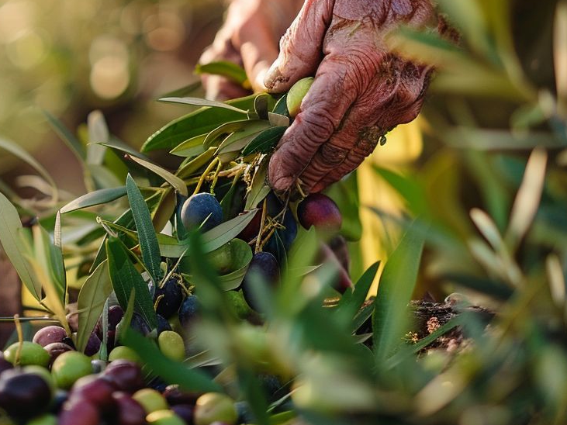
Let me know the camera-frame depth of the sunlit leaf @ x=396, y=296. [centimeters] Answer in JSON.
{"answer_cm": 49.5}
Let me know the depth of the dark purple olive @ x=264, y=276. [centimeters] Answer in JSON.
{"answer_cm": 55.4}
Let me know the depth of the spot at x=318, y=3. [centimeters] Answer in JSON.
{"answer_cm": 60.3}
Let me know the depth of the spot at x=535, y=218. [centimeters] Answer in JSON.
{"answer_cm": 40.5}
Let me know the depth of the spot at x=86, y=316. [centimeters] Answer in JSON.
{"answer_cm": 53.9}
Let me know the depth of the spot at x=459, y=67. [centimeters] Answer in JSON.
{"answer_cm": 40.2}
